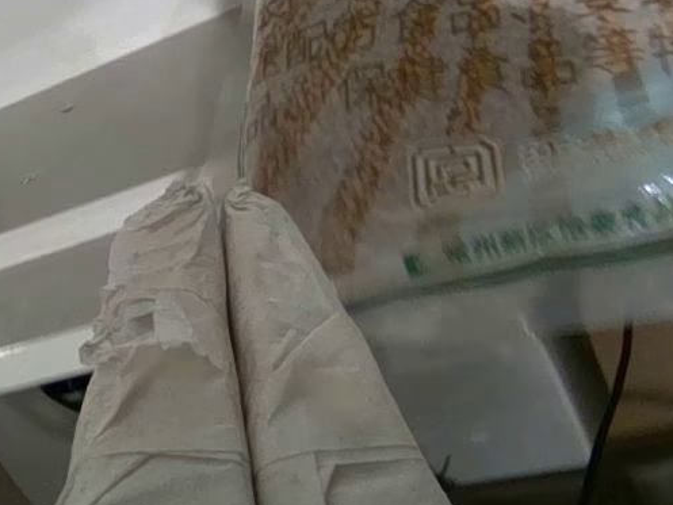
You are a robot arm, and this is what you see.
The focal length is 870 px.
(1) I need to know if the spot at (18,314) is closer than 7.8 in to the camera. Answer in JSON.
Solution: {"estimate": false}
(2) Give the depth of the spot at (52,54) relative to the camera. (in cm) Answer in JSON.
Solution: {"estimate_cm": 44.1}
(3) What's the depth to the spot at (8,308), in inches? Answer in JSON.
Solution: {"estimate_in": 12.2}
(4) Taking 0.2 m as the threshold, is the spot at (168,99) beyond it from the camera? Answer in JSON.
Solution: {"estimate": true}
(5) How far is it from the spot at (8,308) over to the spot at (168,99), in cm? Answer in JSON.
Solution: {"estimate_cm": 13.5}
